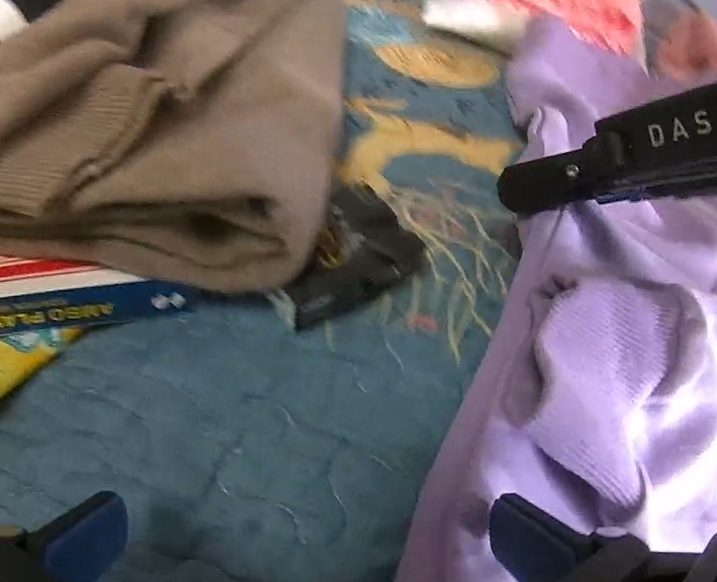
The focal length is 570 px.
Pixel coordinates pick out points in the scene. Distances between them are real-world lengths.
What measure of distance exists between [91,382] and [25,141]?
0.344ft

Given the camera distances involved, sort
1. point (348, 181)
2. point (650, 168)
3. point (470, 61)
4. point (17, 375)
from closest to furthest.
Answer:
1. point (650, 168)
2. point (17, 375)
3. point (348, 181)
4. point (470, 61)

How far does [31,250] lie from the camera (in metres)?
0.205

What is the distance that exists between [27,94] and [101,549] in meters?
0.193

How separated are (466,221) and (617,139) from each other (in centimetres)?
11.8

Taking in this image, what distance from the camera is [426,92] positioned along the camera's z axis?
370 mm

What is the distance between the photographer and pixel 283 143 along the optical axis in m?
0.223

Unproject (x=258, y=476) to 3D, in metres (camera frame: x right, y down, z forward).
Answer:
(-0.035, 0.065, 0.189)

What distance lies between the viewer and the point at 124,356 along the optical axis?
0.214m

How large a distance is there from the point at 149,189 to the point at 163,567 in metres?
0.132

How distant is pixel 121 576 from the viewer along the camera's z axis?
0.159 meters

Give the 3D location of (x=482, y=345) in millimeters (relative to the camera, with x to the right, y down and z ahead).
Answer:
(53, 22, 236)

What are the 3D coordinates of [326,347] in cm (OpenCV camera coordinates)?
(-1.3, 2.2, 22.5)

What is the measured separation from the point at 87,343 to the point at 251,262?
0.078 metres

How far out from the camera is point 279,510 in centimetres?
18.2

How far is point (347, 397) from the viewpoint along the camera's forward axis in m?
0.212

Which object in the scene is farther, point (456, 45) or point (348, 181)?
point (456, 45)

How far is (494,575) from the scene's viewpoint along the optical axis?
133 mm

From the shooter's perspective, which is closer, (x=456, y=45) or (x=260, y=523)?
(x=260, y=523)

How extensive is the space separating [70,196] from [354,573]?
0.170m

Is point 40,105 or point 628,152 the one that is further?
point 40,105

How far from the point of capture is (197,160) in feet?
0.653

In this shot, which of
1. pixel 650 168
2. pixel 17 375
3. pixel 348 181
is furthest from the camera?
pixel 348 181
